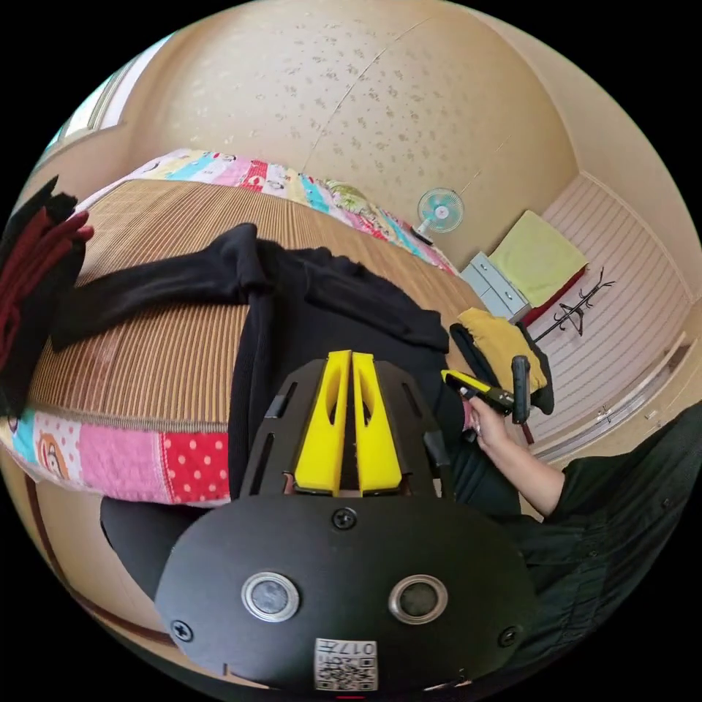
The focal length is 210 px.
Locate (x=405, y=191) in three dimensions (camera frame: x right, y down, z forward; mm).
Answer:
(443, -1431, 1393)

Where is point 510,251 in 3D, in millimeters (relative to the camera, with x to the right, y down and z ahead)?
(1931, -1304, 1891)

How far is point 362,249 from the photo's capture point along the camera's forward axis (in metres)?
0.74

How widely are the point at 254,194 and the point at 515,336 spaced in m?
1.11

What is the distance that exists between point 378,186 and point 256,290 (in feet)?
5.54

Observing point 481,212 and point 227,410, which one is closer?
point 227,410

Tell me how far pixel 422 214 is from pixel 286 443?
1.94 m

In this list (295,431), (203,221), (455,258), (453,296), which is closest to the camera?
(295,431)

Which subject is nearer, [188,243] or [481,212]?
[188,243]

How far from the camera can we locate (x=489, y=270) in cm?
201.9

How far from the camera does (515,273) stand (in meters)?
1.88

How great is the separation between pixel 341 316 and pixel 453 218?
65.37 inches

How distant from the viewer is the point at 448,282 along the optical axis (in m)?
1.11

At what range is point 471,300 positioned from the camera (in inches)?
44.74

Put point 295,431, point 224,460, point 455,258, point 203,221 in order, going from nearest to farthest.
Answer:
1. point 295,431
2. point 224,460
3. point 203,221
4. point 455,258

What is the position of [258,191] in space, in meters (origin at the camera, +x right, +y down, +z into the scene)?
(-0.393, -0.687, 0.627)

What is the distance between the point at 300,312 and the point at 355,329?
0.11m

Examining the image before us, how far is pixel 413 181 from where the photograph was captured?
1.32 m

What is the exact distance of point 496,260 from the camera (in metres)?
2.06

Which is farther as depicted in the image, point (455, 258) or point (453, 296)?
point (455, 258)

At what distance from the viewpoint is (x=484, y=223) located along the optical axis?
1.78 m

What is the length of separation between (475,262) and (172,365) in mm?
2895

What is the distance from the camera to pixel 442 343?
1.644 ft
